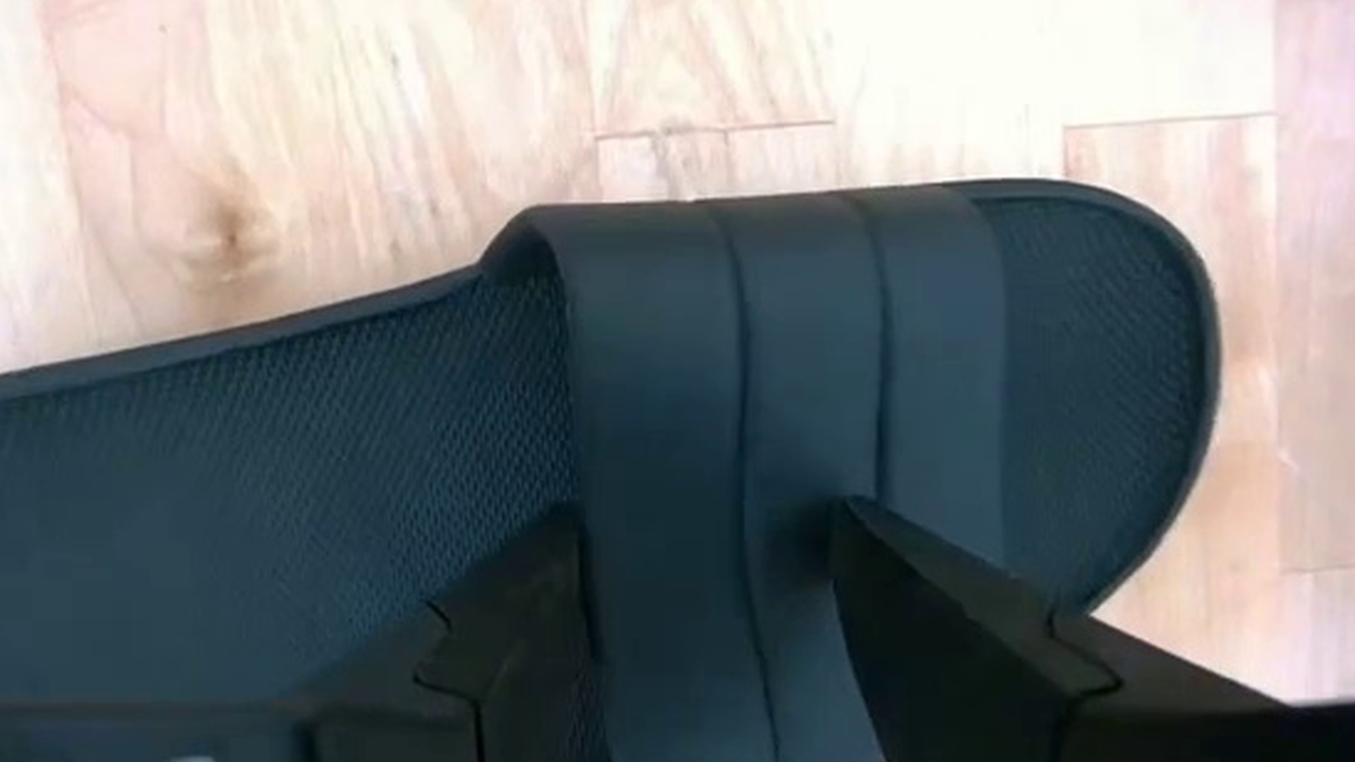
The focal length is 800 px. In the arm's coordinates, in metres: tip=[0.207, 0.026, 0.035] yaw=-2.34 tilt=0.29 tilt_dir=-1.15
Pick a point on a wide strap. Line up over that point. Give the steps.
Wide strap: at (738, 441)
Where the gripper would land: (699, 524)
Gap right in the picture ≈ 0.006 m
Gap up in the picture ≈ 0.011 m
Picture right, in the arm's axes = (cos(yaw), sin(yaw)) = (cos(-2.34), sin(-2.34)) = (-0.696, -0.718)
Picture up, in the arm's axes = (-sin(yaw), cos(yaw)) = (0.718, -0.696)
Move = gap right × picture right + gap up × picture up = 0.006 × (-0.696, -0.718) + 0.011 × (0.718, -0.696) = (0.004, -0.012) m
Goal = tip + move = (0.207, 0.026) + (0.004, -0.012) = (0.211, 0.014) m
Distance to move = √(0.004² + (-0.012)²) = 0.013 m
Lined up before moving (within 0.02 m)? 0.013 < 0.02, so yes
